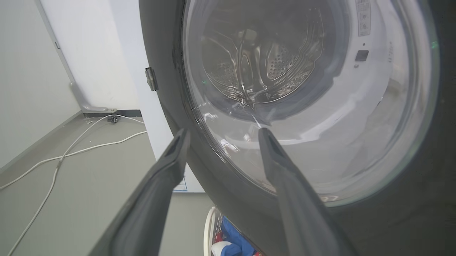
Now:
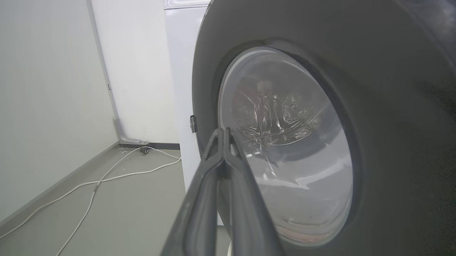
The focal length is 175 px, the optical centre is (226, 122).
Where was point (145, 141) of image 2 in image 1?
[113, 109]
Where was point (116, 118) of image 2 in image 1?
[73, 83]
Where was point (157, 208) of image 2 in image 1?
[130, 181]
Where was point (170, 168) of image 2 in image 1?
[142, 137]
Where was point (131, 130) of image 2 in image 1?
[95, 97]
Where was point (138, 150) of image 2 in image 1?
[105, 119]
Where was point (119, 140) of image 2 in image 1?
[82, 110]
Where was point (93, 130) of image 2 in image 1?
[45, 99]
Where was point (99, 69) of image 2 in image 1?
[40, 22]
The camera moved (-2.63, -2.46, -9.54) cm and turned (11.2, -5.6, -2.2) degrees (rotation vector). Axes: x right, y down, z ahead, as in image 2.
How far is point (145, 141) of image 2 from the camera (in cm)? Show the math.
In image 1: (113, 109)
Lens distortion: small
With the camera's turn undone = (113, 109) rotated by (-11.2, 5.6, 2.2) degrees = (136, 139)
Shift in x = 136 − 145 = -9 px, too small to triangulate
Depth ≈ 126.2 cm
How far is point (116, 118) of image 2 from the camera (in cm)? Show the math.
In image 1: (73, 83)
Lens distortion: too large to triangulate
Depth ≈ 120.5 cm
